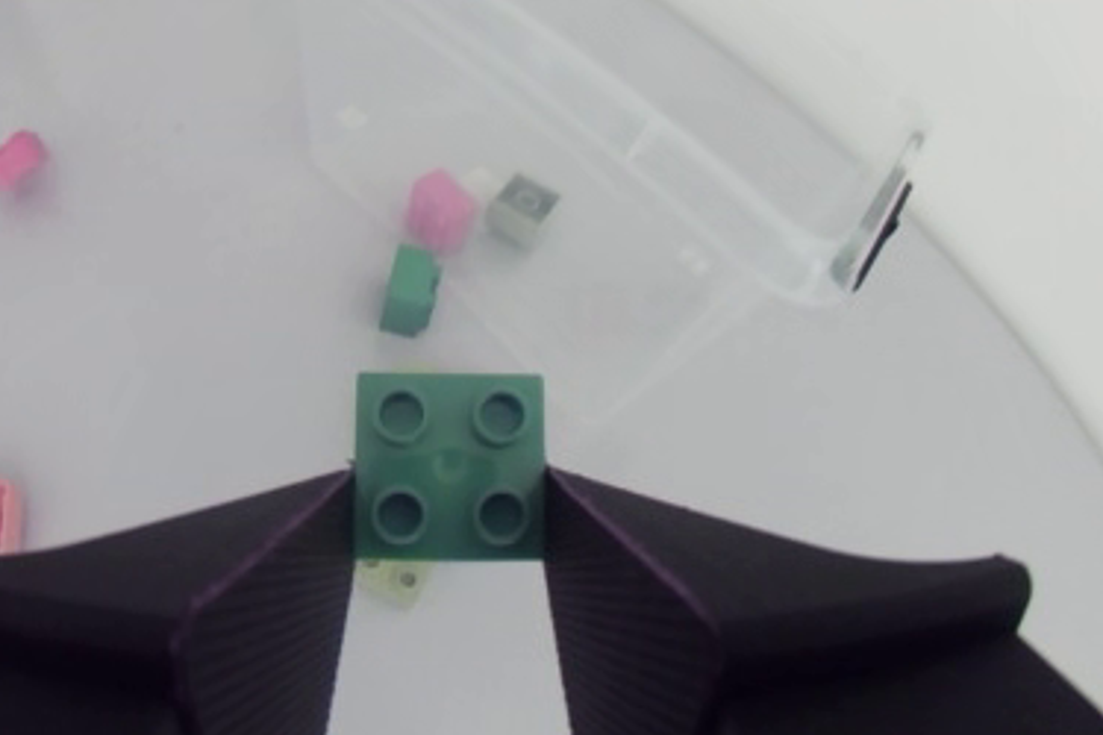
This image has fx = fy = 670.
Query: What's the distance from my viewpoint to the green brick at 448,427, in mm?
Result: 105
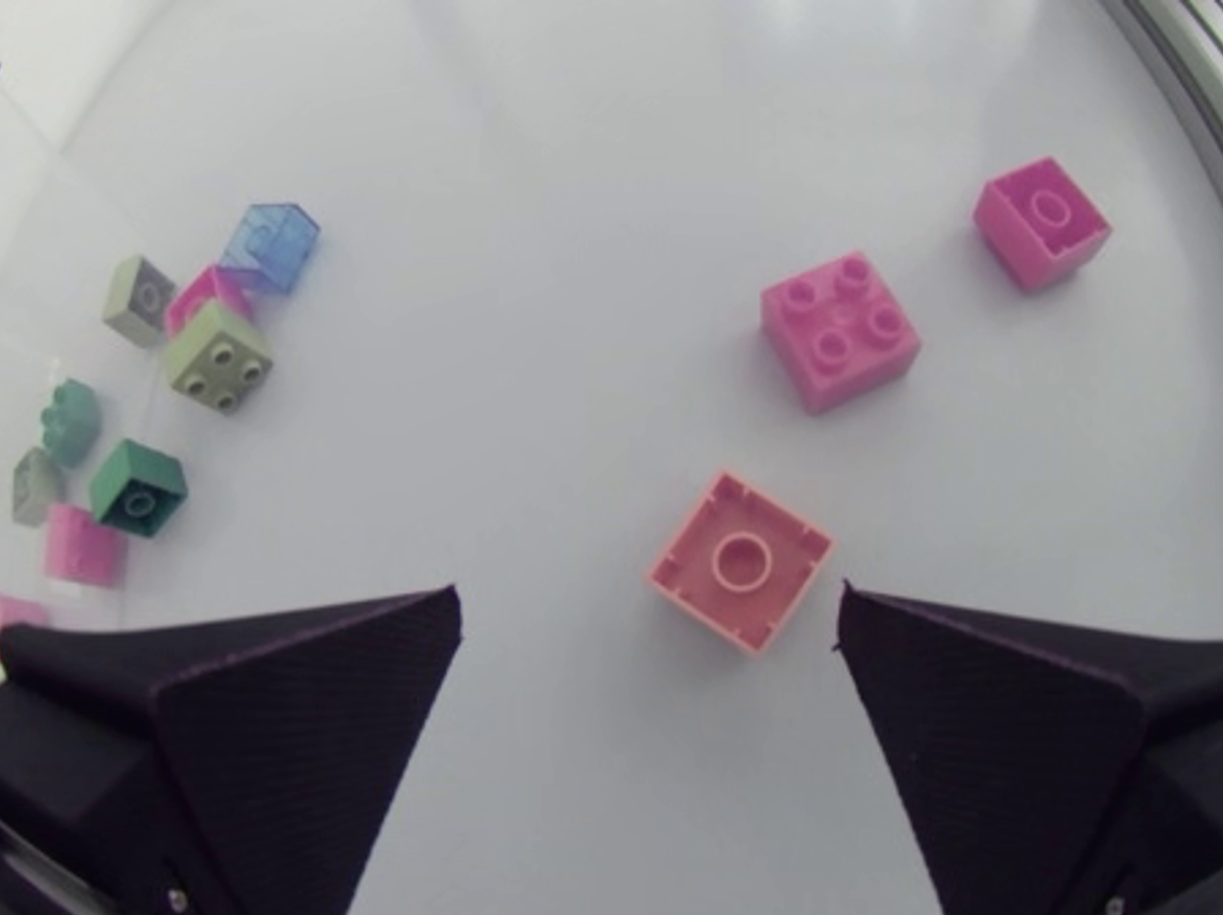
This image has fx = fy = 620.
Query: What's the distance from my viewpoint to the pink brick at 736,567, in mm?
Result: 135
